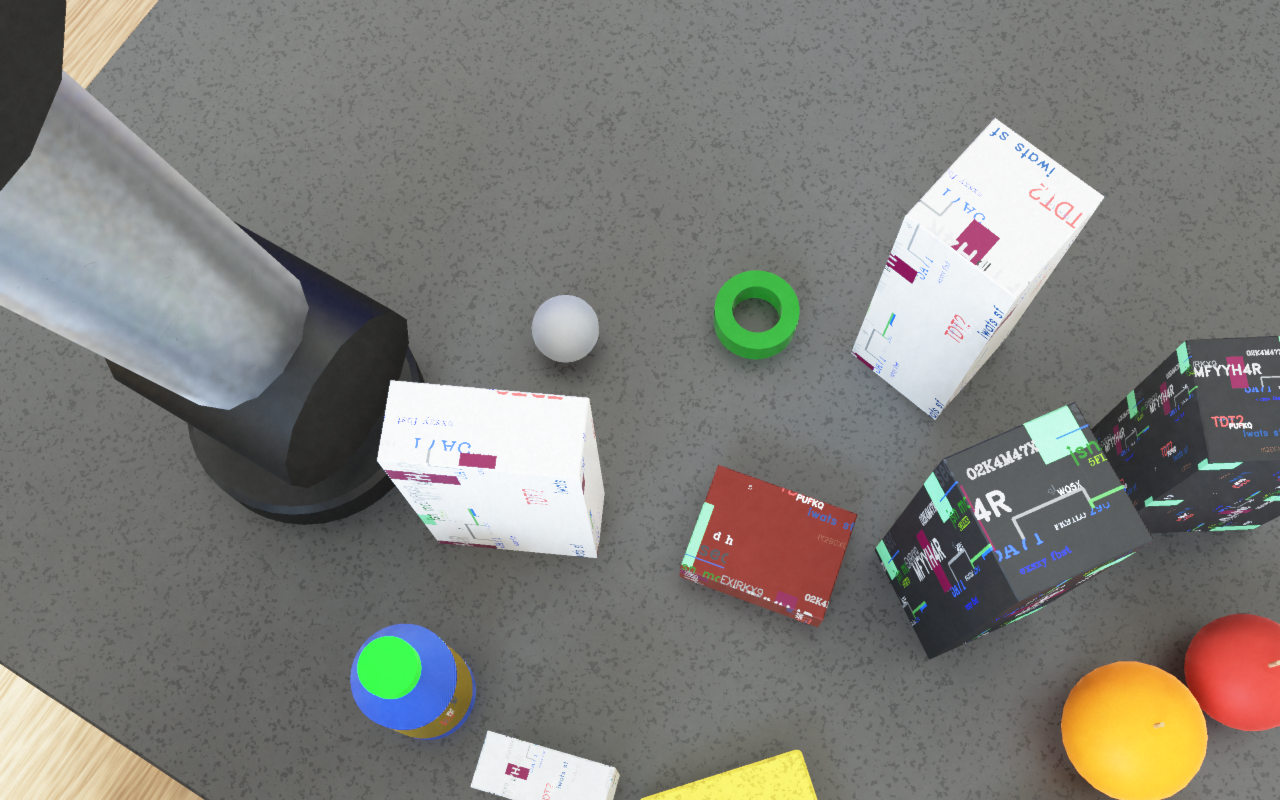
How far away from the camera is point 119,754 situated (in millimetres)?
1661

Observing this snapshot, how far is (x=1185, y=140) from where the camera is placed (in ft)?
2.90

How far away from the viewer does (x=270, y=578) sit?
0.80m

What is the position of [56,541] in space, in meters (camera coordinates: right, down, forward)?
(-0.363, 0.088, 0.806)

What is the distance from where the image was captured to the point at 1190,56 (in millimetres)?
905

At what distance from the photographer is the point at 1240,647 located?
71.9cm

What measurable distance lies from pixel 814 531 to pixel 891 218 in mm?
231

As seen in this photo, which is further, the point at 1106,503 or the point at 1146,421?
the point at 1146,421

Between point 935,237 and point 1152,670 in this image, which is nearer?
point 935,237

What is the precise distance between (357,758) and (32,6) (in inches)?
20.29

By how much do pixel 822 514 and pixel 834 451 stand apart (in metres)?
0.06

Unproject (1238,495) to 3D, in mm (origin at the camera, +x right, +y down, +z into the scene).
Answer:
(328, 52, 710)

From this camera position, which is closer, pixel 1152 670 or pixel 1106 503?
pixel 1106 503

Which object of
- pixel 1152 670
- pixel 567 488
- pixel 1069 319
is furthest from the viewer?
pixel 1069 319

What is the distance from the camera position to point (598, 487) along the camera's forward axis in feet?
2.47

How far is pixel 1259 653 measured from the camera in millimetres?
715

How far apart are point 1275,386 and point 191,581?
62.5 centimetres

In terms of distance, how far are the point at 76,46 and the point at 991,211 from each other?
1.77 metres

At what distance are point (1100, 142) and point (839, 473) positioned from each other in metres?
0.30

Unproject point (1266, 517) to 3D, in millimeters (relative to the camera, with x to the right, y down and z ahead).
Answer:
(371, 70, 767)

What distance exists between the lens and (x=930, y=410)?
0.82 metres

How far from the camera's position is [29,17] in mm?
358

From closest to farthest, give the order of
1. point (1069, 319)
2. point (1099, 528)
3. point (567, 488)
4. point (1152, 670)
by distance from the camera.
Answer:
point (1099, 528)
point (567, 488)
point (1152, 670)
point (1069, 319)
